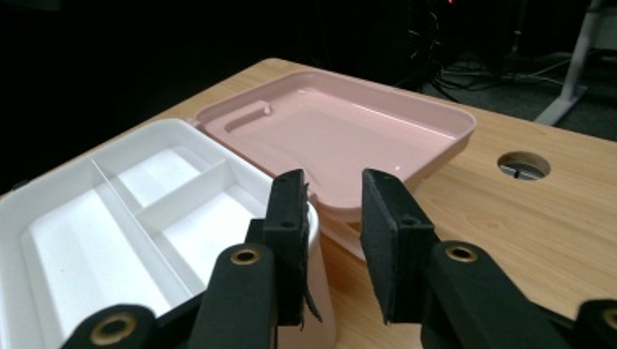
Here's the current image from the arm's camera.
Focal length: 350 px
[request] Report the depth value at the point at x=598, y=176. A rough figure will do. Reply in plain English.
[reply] 35 cm.
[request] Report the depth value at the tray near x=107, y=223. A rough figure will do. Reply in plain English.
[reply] 26 cm.
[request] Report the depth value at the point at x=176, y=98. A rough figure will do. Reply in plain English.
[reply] 106 cm.
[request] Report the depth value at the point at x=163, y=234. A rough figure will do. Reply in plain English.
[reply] 24 cm.
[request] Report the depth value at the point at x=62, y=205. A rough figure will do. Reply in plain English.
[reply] 28 cm.
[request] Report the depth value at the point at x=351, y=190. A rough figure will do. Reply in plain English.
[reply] 26 cm.
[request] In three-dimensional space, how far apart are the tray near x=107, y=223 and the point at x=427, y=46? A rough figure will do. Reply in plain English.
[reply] Around 184 cm, point to point.
